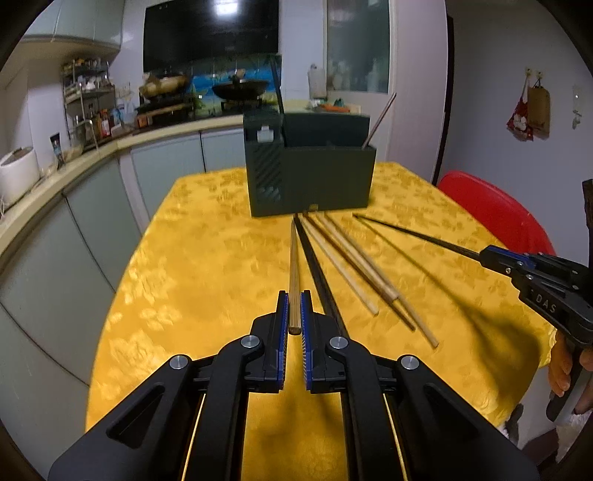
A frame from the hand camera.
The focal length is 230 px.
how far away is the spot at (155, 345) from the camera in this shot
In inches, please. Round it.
7 in
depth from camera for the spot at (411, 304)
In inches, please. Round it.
9 in
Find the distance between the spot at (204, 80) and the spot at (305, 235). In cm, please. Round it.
143 cm
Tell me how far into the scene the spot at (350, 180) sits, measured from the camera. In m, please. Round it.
0.36 m
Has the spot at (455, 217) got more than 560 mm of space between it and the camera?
Nope
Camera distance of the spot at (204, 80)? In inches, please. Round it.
44 in
